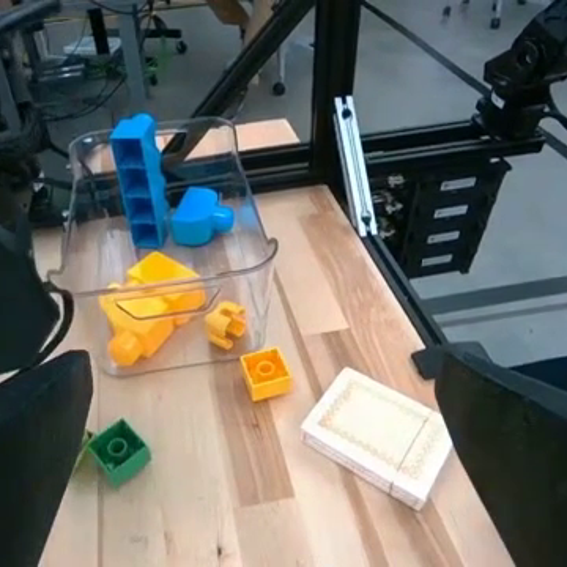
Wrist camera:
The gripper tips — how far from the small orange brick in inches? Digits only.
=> 11.5
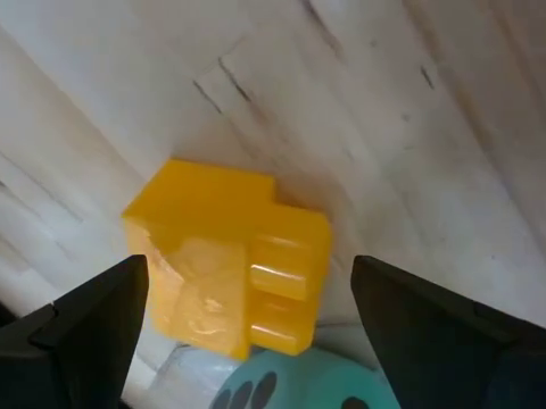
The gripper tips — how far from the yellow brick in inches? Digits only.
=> 0.3
